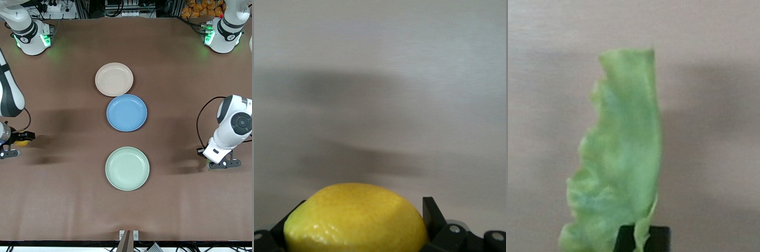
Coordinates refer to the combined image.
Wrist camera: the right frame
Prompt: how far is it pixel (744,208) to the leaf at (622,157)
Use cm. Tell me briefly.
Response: 6.9 cm or so.

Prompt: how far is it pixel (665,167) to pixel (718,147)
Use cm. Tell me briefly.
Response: 2.3 cm or so.

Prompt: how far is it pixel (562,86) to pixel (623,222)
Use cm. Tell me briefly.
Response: 6.6 cm or so.

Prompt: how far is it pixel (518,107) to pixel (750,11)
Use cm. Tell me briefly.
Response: 10.1 cm or so.

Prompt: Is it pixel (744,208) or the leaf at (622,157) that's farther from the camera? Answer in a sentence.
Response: Pixel (744,208), it's more distant.

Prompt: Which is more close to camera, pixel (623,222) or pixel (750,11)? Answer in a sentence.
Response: I'd say pixel (623,222).

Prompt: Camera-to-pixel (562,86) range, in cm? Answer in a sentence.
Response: Its depth is about 19.7 cm.

